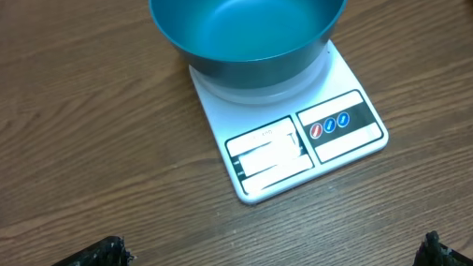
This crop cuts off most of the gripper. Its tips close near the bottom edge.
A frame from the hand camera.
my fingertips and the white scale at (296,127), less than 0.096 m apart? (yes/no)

No.

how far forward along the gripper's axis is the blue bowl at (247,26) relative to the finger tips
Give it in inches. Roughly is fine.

10 in.

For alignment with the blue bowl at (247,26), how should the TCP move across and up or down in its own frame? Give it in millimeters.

Left 30 mm, up 46 mm.

